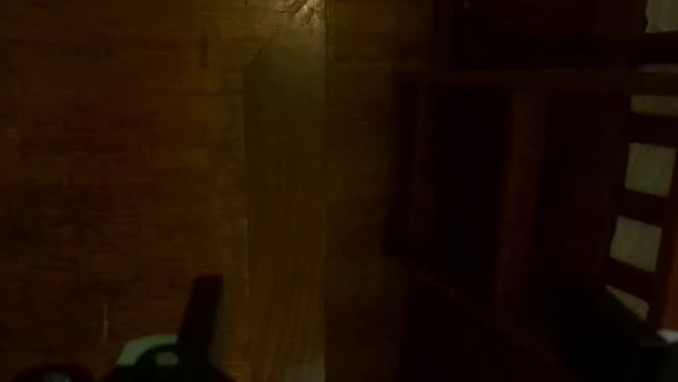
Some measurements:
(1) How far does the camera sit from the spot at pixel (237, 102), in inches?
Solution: 16.3 in
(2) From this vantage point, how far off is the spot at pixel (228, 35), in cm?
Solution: 40.4 cm
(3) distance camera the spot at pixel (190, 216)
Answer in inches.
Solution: 16.5 in
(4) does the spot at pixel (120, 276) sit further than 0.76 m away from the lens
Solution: no
